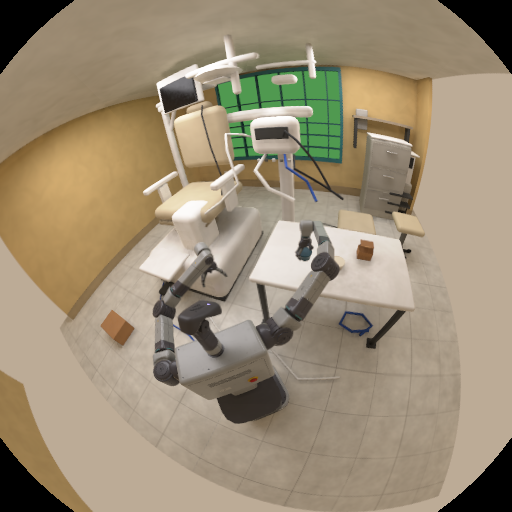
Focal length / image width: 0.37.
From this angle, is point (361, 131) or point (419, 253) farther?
point (361, 131)

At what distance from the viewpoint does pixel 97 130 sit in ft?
6.63

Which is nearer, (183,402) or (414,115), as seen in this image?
(183,402)

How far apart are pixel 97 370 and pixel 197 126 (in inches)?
140.70

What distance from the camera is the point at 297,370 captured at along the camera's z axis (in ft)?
5.21

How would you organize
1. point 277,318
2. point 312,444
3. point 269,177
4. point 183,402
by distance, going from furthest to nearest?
point 269,177, point 183,402, point 312,444, point 277,318

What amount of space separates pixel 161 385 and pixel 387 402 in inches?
92.25

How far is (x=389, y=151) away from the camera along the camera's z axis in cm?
226.1

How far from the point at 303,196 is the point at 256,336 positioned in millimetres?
3962

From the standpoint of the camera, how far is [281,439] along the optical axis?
3.593 ft

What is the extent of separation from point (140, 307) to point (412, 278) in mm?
4016

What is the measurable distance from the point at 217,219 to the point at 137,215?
7.189 ft

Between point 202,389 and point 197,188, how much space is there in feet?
8.30

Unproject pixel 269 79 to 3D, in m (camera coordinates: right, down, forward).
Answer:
(0.286, -3.734, 2.756)

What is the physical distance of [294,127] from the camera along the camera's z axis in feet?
5.38

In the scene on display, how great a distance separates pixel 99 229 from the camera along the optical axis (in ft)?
8.82

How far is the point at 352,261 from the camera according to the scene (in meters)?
1.44

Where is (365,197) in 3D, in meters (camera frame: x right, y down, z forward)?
(2.070, -1.106, 3.045)

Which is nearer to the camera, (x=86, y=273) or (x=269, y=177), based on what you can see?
(x=86, y=273)

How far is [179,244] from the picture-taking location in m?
2.40

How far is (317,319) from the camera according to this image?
1.97 meters

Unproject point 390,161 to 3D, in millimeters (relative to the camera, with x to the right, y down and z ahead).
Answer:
(2292, -1610, 2365)

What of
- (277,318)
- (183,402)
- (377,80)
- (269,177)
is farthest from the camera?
(269,177)
